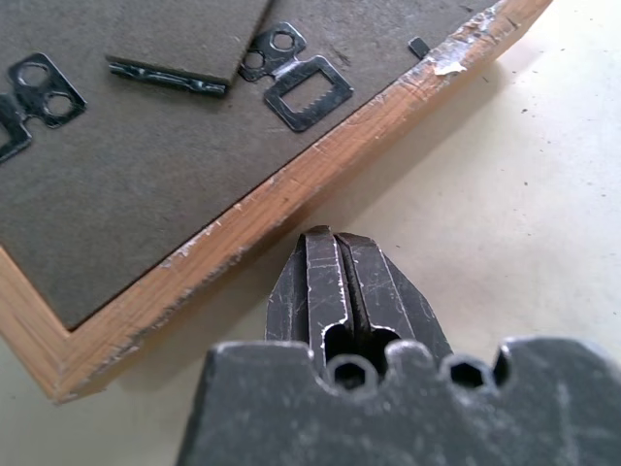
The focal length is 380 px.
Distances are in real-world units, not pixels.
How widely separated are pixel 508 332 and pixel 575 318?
21mm

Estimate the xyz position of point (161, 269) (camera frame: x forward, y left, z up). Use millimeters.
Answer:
(82, 31, -8)

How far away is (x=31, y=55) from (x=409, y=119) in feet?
0.323

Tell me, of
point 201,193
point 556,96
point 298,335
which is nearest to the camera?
point 298,335

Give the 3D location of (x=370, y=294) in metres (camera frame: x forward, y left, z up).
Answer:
(0.069, -0.012, -0.011)

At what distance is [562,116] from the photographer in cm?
12.7

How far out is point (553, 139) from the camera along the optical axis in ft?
0.407

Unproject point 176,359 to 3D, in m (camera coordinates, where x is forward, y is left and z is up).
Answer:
(0.104, 0.035, -0.035)

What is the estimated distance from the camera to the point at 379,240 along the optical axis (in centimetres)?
11.2

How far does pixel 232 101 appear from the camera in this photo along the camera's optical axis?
0.095 m

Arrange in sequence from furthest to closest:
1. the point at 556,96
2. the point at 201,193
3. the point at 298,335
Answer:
the point at 556,96, the point at 201,193, the point at 298,335

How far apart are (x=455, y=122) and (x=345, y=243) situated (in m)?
0.066

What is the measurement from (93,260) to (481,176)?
110 mm

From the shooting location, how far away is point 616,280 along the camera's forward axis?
0.112 metres

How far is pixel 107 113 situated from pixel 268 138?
4.0cm

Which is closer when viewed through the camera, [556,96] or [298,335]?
[298,335]

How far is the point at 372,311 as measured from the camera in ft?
0.216

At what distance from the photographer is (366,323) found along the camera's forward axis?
0.064m

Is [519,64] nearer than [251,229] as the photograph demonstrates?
No

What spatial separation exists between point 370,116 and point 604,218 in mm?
84

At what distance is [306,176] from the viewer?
3.51 inches

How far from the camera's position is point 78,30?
99mm
